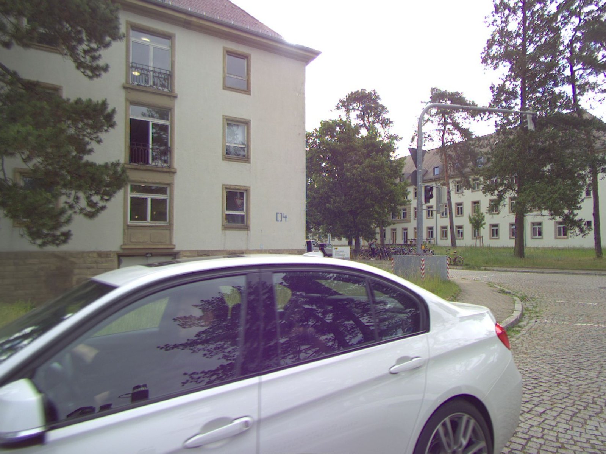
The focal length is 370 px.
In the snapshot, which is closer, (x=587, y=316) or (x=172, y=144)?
(x=587, y=316)

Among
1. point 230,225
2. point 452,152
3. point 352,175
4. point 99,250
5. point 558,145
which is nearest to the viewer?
point 99,250

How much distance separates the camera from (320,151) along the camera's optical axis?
3271cm

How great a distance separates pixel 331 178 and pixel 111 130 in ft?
67.6

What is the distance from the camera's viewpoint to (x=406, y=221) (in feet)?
224

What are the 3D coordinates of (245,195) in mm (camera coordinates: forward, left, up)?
(19775, 3031, 1581)

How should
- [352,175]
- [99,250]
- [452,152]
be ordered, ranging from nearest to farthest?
[99,250] → [352,175] → [452,152]

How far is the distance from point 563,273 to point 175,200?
1820 centimetres

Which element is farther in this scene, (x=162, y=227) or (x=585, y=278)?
(x=162, y=227)

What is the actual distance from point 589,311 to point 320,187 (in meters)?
24.7

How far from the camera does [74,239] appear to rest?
52.1 feet

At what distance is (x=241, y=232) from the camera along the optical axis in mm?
19659

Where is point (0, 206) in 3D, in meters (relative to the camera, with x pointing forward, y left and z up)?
(8.81, 7.04, 0.47)

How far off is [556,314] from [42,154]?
43.0ft

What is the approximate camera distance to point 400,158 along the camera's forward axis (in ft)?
114

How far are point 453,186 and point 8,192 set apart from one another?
59859mm

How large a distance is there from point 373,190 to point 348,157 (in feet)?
20.9

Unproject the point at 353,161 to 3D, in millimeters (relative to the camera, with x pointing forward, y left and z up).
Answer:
(32386, -4369, 5459)

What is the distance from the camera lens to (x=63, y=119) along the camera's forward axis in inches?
426

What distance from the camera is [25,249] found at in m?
15.1

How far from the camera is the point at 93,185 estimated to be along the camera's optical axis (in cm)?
1156

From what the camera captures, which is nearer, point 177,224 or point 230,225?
point 177,224

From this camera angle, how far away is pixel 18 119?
892 cm
